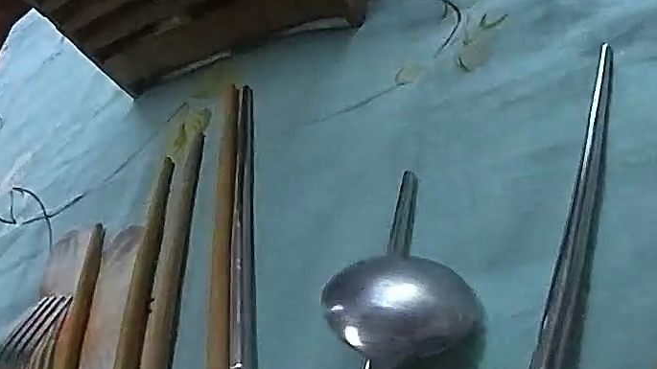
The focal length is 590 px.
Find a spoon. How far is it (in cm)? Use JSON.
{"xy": [401, 308], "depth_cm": 12.6}
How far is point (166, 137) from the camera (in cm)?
24.1
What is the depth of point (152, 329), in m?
0.182
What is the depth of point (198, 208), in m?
0.204
